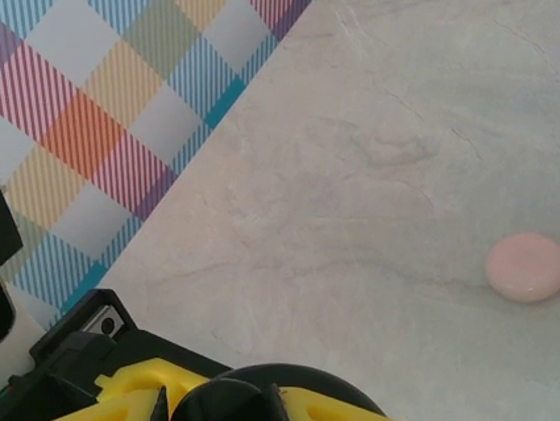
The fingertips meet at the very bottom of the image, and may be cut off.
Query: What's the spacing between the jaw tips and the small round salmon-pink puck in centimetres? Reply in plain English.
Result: The distance from the fingertips to the small round salmon-pink puck is 33.1cm.
